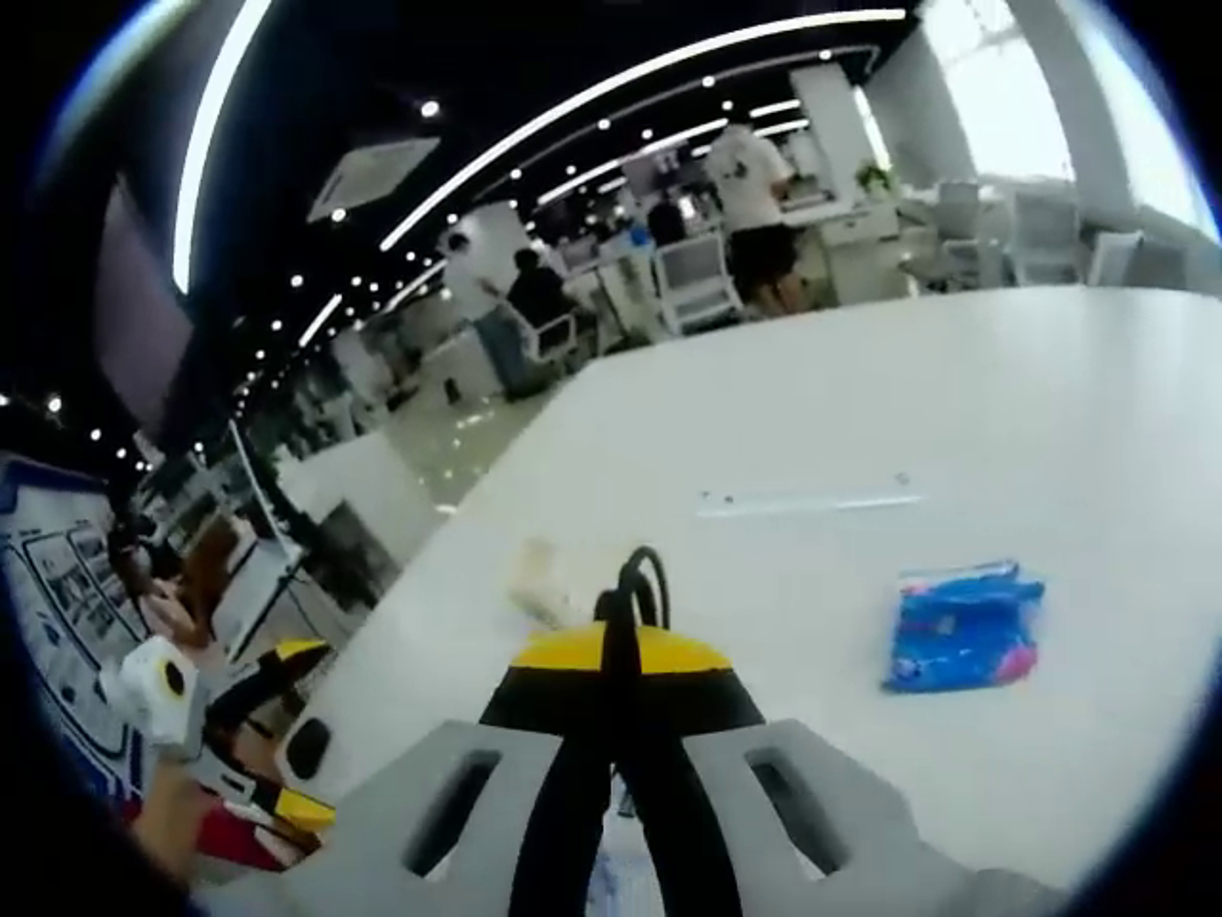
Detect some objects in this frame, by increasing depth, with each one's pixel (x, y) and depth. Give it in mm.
1. green potted plant: [873, 180], 1970 mm
2. white office chair: [695, 287], 2207 mm
3. white office chair: [550, 344], 2743 mm

